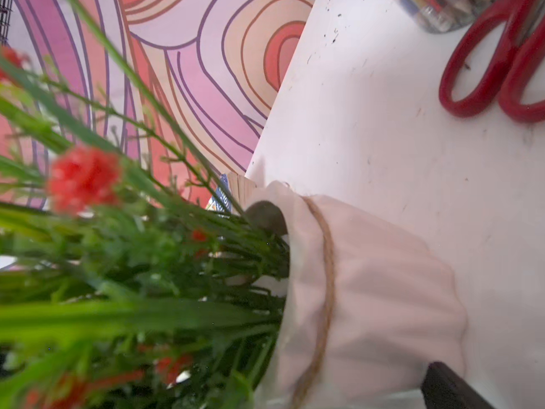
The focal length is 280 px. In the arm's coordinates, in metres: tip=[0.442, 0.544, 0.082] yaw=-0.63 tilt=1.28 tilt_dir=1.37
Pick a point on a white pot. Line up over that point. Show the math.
White pot: pixel (383, 348)
Going straight down, the gripper lands at: (411, 390)
Error right in the picture ~ 0.022 m (as if seen from straight overhead; perspective puts the point's pixel left of the landing spot)
Error up in the picture ~ 0.009 m
Picture right, in the arm's axes = (cos(yaw), sin(yaw)) = (cos(-0.63), sin(-0.63)) = (0.808, -0.589)
Picture up, in the arm's axes = (-sin(yaw), cos(yaw)) = (0.589, 0.808)
Move = error right * picture right + error up * picture up = 0.022 * (0.808, -0.589) + 0.009 * (0.589, 0.808) = (0.023, -0.006) m
New position = tip + move = (0.442, 0.544) + (0.023, -0.006) = (0.465, 0.538) m
Length of the move = sqrt(0.023**2 + (-0.006)**2) = 0.024 m
Already lined up (within 0.02 m)? 0.024 >= 0.02, so no
